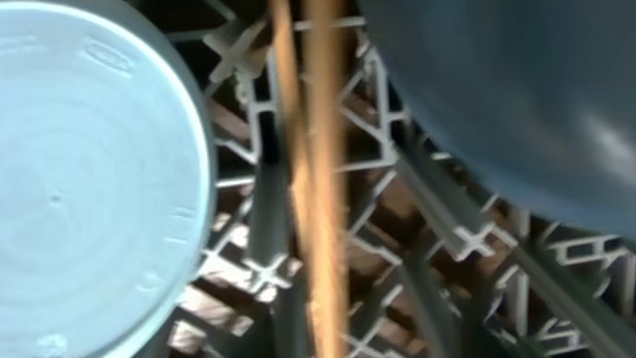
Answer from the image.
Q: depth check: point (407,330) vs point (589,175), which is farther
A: Point (407,330).
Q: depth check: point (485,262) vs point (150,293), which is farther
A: Point (485,262).
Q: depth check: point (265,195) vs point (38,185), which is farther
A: Point (265,195).
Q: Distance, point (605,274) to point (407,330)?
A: 9.7 centimeters.
